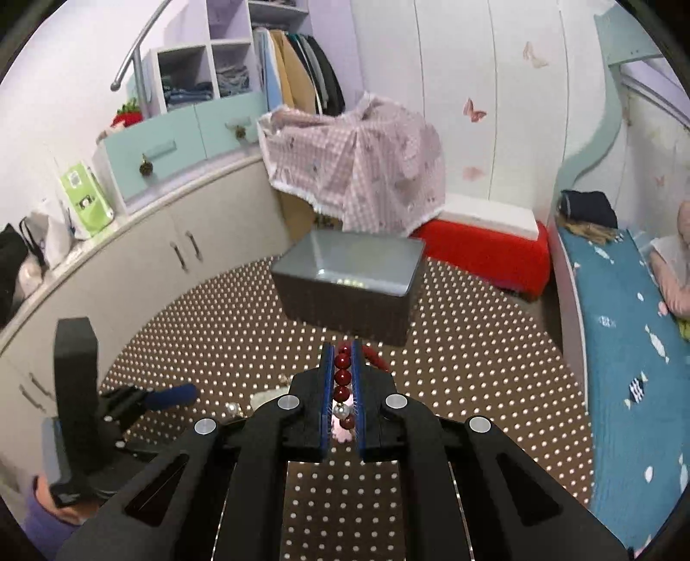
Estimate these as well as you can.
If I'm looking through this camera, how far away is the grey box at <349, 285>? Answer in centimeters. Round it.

About 23 centimeters.

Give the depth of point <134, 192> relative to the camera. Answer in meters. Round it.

It's roughly 0.67 meters from the lens.

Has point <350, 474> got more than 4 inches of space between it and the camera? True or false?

true

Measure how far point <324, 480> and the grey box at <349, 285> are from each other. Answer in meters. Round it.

Roughly 0.16 meters in a straight line.

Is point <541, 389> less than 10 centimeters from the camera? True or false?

false

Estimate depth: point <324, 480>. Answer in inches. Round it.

I'd say 6 inches.

